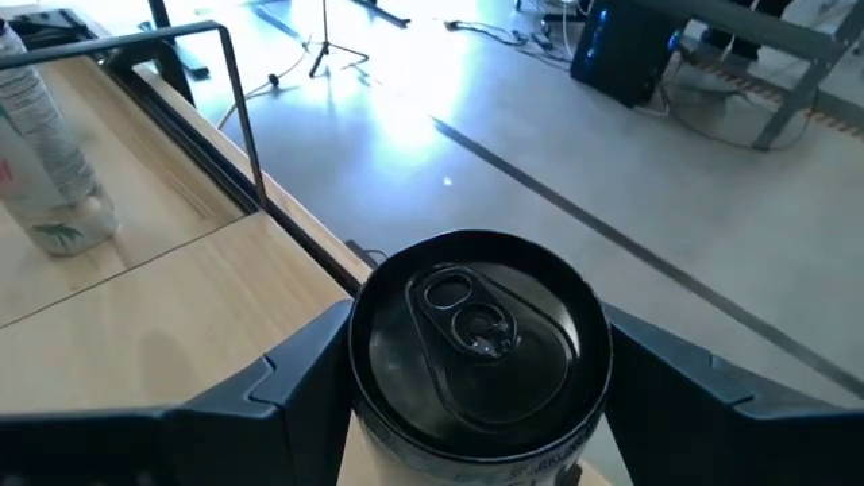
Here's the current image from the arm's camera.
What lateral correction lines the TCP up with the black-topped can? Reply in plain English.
About 0.3 cm left.
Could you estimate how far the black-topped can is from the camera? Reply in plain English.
It's 8.1 cm away.
